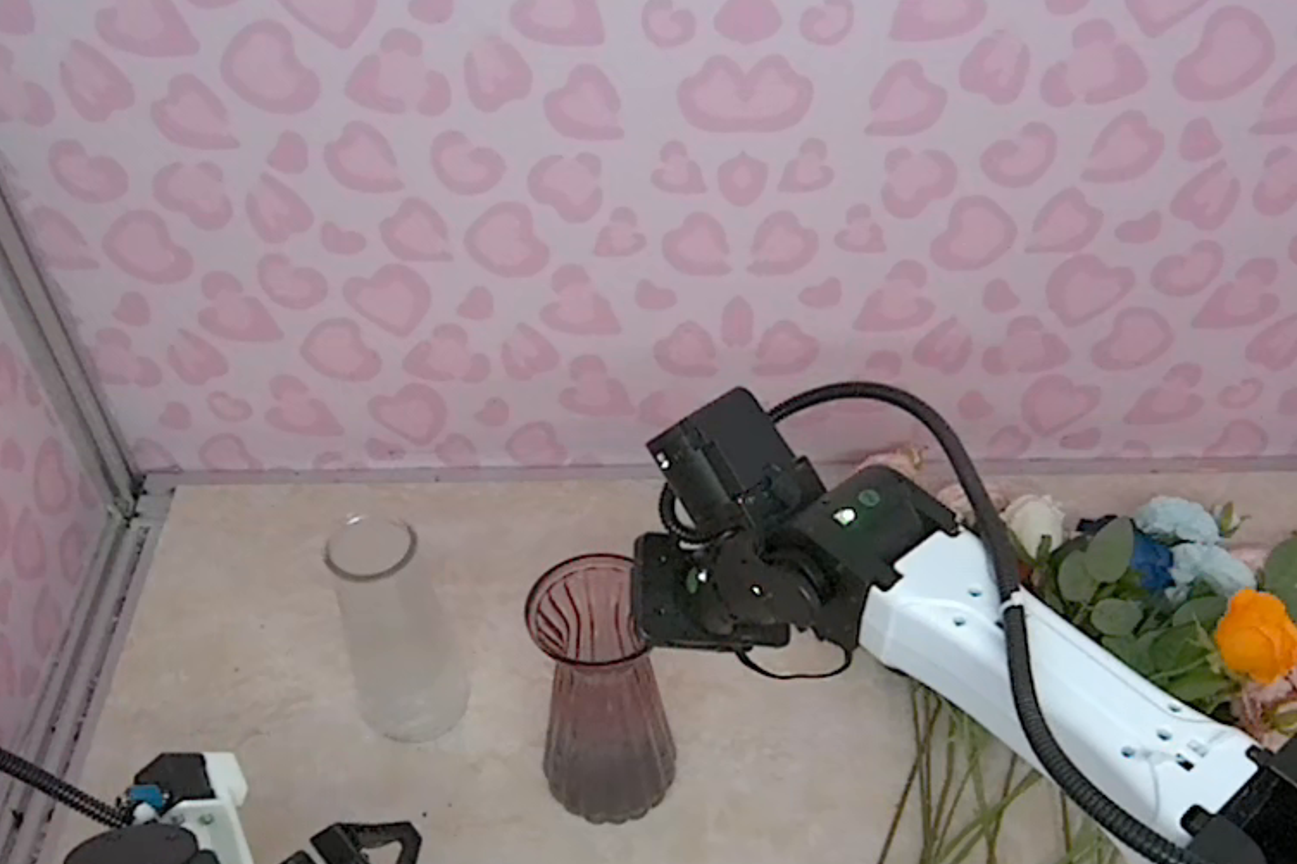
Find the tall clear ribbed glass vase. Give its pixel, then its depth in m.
(369, 547), 0.921 m
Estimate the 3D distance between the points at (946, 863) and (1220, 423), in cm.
55.9
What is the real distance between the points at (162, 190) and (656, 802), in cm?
62.8
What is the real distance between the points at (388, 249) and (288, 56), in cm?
17.3
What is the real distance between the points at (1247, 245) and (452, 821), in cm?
80.9
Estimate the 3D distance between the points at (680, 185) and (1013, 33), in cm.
27.4
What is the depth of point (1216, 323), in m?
1.145
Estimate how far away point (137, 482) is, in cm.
125.3
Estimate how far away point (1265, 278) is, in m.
1.118
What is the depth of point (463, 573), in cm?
116.1
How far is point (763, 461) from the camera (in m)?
0.677
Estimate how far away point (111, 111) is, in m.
0.989
